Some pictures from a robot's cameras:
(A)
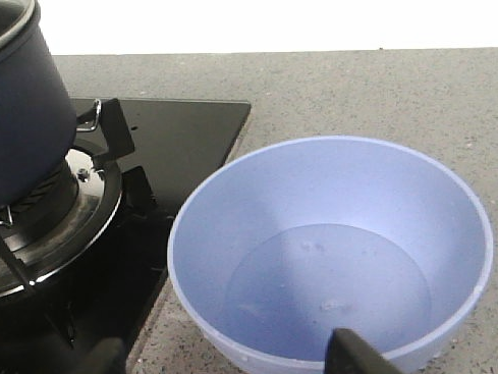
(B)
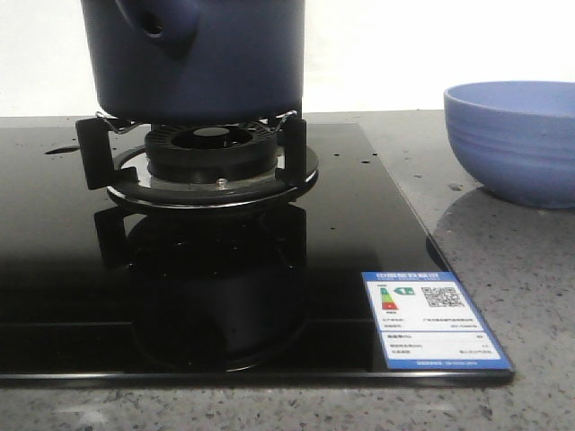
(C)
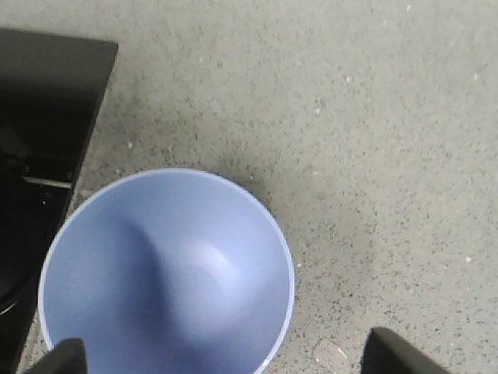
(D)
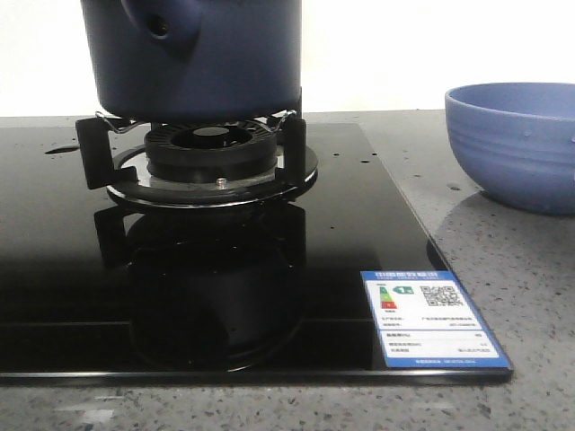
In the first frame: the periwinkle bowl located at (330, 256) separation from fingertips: 19 centimeters.
